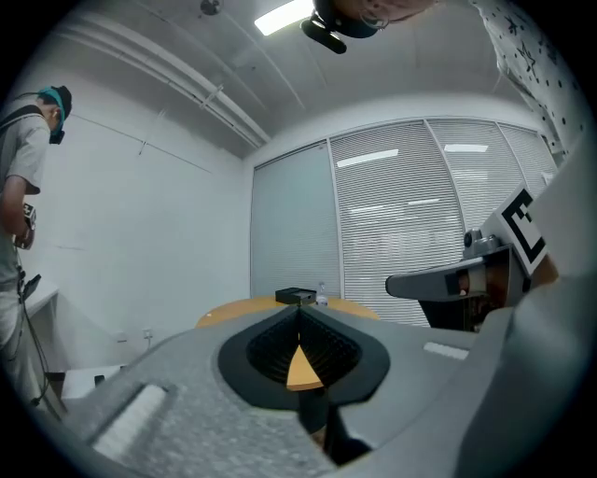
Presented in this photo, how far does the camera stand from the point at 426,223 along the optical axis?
93.0 centimetres

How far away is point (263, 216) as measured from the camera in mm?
1714

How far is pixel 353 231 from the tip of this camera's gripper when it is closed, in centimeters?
120.8

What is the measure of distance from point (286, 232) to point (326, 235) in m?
0.44

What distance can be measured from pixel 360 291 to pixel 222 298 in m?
1.54

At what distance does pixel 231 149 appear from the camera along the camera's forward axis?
1.92 m

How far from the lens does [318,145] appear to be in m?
1.51

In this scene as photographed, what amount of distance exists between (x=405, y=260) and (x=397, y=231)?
24.1 centimetres

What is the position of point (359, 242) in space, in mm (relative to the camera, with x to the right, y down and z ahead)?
(544, 56, 1175)

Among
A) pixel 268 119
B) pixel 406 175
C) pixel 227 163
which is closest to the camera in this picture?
pixel 406 175

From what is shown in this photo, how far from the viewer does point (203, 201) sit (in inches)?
58.20

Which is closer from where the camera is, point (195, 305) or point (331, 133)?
point (195, 305)

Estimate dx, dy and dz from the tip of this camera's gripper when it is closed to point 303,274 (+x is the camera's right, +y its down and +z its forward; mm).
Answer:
(52, 334, 1254)

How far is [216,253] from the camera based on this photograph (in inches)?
61.47

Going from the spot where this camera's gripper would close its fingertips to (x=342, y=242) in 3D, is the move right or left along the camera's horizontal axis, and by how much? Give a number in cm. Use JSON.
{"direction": "right", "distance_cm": 40.2}

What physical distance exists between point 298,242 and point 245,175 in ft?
4.56

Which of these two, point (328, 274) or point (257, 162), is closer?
point (328, 274)

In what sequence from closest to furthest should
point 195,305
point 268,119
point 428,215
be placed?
1. point 428,215
2. point 195,305
3. point 268,119

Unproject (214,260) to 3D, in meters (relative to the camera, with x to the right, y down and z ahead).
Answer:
(-0.988, 0.285, 1.513)

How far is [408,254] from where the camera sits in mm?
977

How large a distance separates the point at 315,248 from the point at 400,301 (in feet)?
2.91

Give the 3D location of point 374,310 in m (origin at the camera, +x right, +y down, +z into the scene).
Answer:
(0.655, 0.636, 1.031)

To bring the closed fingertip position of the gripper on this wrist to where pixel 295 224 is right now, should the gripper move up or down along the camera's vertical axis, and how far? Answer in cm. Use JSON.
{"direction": "up", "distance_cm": 17.6}

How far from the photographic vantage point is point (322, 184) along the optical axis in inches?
55.77

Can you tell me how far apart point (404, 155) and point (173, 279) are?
254.5 cm

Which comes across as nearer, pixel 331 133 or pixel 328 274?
pixel 328 274

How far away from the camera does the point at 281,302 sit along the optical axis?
1.01 meters
